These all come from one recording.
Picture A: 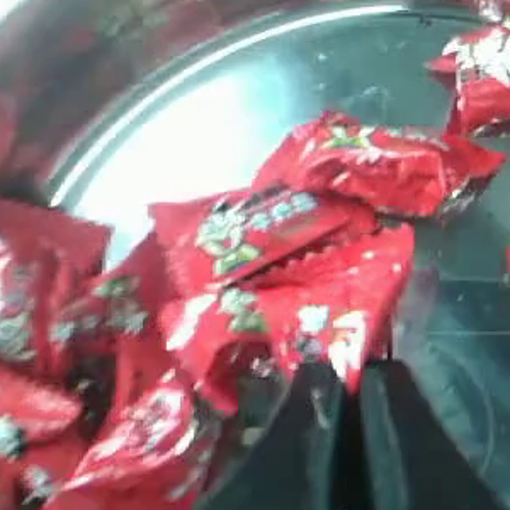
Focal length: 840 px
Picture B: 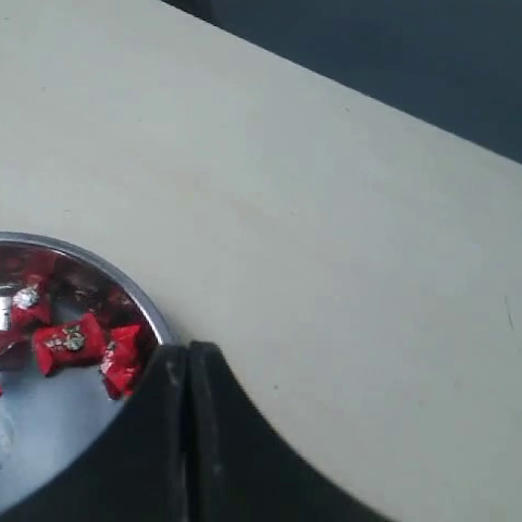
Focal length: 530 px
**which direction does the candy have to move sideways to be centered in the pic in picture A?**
Left.

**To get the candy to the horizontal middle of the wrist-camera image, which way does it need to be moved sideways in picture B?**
Right.

